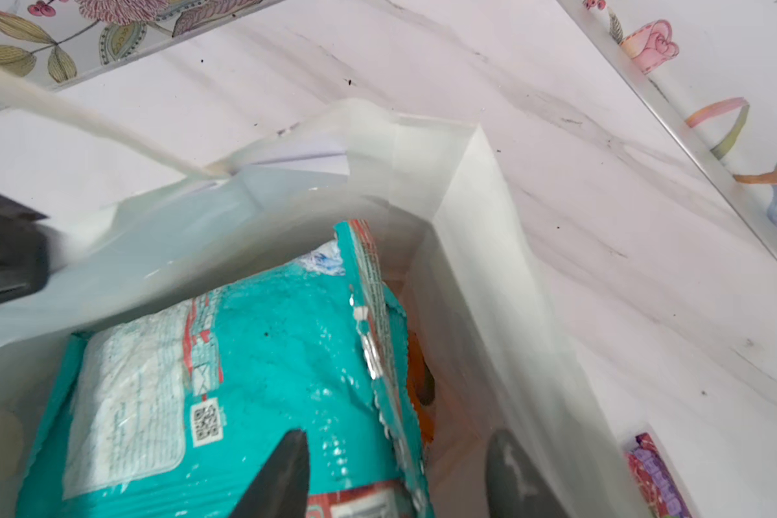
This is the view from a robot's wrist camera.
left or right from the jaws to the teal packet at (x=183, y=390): left
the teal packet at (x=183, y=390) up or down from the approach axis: down
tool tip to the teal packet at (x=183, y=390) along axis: 47 millimeters
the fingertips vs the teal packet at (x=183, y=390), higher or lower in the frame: lower
